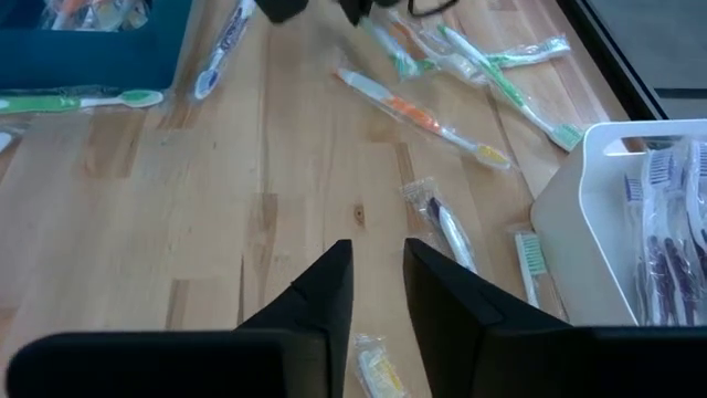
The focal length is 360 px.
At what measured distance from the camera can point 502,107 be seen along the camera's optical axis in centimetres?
33.8

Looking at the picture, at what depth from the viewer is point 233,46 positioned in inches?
13.74

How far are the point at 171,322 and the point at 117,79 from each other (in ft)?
0.665

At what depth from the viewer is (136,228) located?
248mm

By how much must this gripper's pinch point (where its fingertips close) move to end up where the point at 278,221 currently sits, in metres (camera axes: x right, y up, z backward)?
(-0.063, 0.000, -0.151)

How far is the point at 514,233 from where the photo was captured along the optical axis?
0.270 metres

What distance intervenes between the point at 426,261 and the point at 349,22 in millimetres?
358

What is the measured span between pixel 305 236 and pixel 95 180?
162 mm

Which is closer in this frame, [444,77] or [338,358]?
[338,358]

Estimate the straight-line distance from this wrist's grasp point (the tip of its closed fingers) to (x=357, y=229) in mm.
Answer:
153

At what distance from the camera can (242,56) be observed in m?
0.344

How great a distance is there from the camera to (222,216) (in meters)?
0.258

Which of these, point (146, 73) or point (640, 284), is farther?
point (146, 73)

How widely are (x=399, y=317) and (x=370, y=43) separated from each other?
0.272m

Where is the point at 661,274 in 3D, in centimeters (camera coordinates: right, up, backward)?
(18.8, -4.8, -21.5)

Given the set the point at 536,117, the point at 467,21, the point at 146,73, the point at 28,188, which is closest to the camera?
the point at 28,188

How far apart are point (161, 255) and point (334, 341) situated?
0.211 meters

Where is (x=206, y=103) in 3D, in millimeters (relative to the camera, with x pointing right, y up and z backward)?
(-126, 80, -310)

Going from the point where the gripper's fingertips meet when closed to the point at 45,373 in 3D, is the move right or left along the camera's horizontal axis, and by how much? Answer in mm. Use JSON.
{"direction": "left", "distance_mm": 41}

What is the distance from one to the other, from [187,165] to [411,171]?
0.176m

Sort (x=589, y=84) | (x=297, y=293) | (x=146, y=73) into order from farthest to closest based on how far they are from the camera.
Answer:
(x=589, y=84) → (x=146, y=73) → (x=297, y=293)

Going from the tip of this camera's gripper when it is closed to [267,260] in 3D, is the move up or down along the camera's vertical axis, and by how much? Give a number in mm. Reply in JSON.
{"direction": "down", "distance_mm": 25}

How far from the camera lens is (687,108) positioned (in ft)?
5.351

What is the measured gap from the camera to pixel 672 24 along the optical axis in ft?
6.496

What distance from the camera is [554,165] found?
307mm

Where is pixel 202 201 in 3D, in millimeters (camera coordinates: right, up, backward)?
(-108, -4, -262)

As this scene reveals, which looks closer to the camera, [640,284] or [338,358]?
[338,358]
